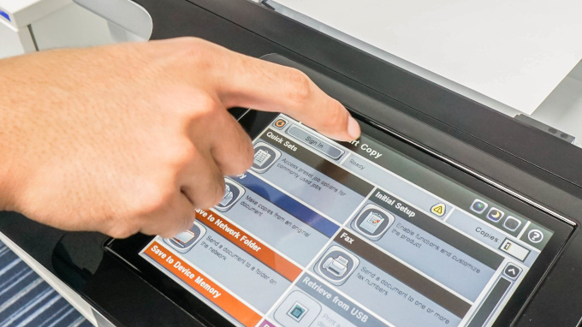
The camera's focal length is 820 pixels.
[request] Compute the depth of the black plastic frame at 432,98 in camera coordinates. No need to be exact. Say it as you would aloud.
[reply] forty-five centimetres
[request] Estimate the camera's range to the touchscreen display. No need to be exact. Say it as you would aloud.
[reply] forty centimetres
